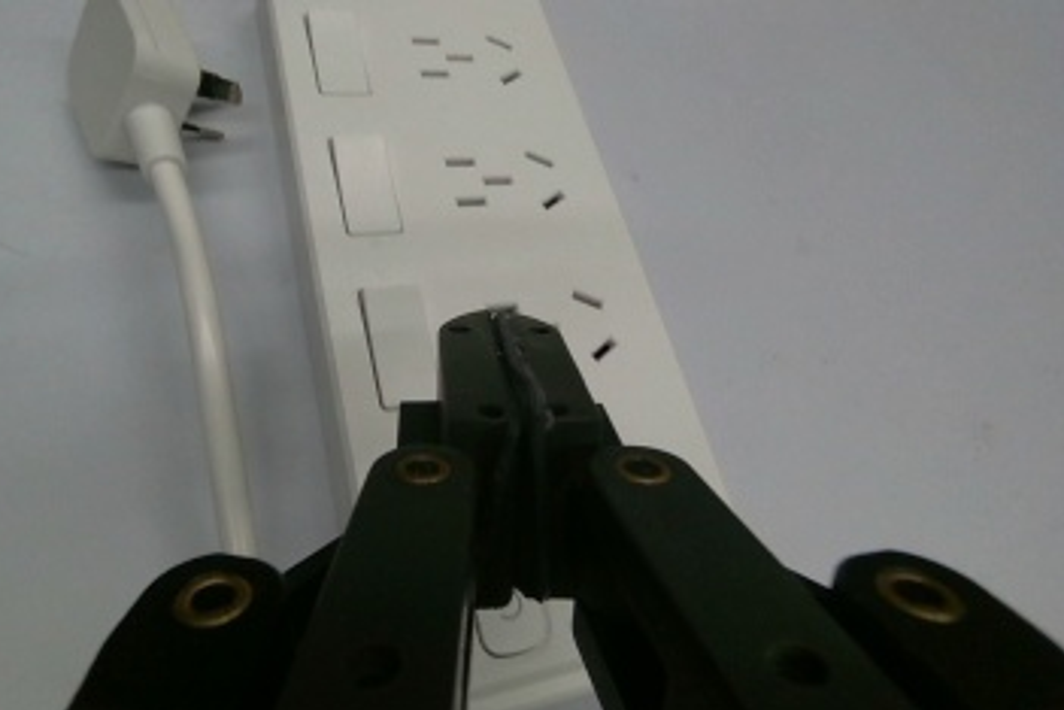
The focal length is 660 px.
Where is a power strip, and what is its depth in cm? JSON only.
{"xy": [459, 210], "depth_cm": 16.6}
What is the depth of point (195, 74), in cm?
15.7
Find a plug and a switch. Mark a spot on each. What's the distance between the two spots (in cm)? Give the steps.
Plug: pixel (134, 62), depth ≈ 14.8 cm
Switch: pixel (365, 186), depth ≈ 16.2 cm
Difference across the image ≈ 5.6 cm
Depth difference = 16.2 - 14.8 = 1.4 cm
Distance = √(difference across the image² + depth difference²) = √(5.6² + 1.4²) = 5.8 cm
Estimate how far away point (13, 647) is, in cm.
12.7
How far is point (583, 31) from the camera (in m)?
0.247
